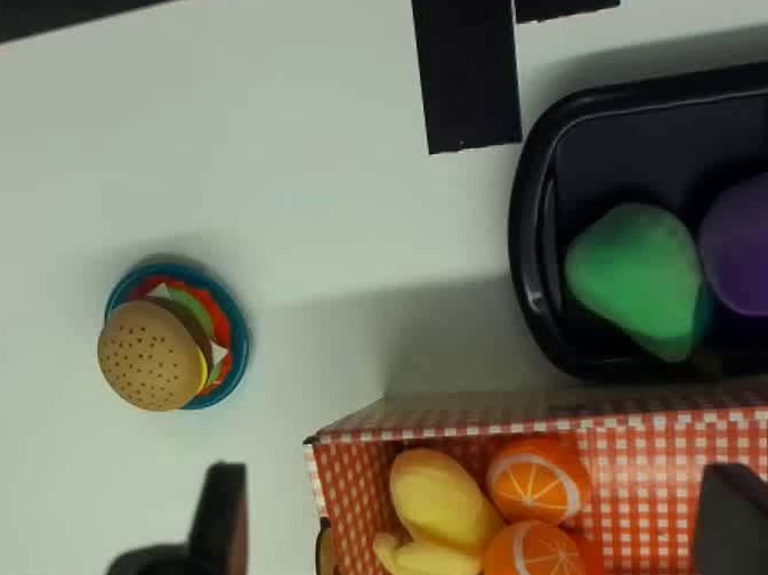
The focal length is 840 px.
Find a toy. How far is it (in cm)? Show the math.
Pixel: (538, 480)
Opposite edges: (486, 480), (589, 480)
Size in the image = 589 − 486 = 103 px
Real size ≈ 5.7 cm
Depth = focal length × real size ÷ size in the image = 840 × 5.7 ÷ 103 = 46.5 cm
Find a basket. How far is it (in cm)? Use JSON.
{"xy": [716, 414], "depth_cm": 38.2}
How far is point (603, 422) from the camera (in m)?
0.396
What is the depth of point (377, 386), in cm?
52.9
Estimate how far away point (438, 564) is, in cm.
46.8
